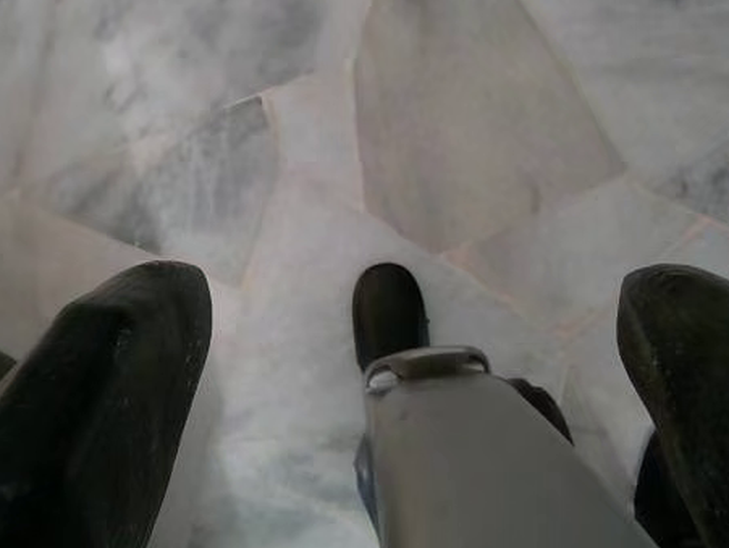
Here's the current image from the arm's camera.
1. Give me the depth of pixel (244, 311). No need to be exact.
0.66 m.
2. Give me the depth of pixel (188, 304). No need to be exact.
0.09 m.
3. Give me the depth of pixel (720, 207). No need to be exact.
0.68 m.
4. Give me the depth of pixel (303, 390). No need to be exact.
0.66 m.
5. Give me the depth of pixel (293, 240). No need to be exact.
0.66 m.
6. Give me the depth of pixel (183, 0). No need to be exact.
0.67 m.
